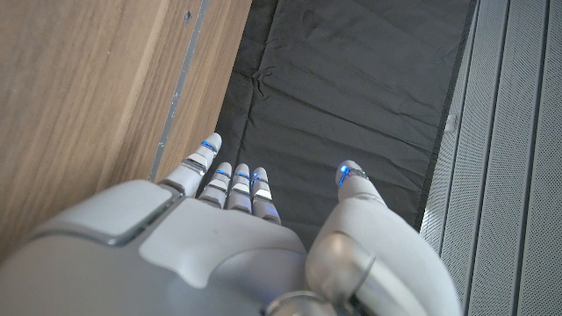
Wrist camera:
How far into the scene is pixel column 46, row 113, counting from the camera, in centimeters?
Measured from the camera, pixel column 46, row 113 is 11.0 centimeters away.
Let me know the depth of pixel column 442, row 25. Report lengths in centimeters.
Along the camera's viewing axis, pixel column 442, row 25 is 78.7 centimeters out.
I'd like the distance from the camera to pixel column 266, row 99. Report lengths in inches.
Looking through the camera, pixel column 266, row 99 is about 25.3 inches away.
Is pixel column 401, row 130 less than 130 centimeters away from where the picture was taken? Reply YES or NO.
YES.
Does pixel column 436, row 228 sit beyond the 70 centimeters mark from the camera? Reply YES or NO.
YES.
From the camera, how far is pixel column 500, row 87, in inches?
The estimated depth of pixel column 500, row 87 from the camera is 48.9 inches.
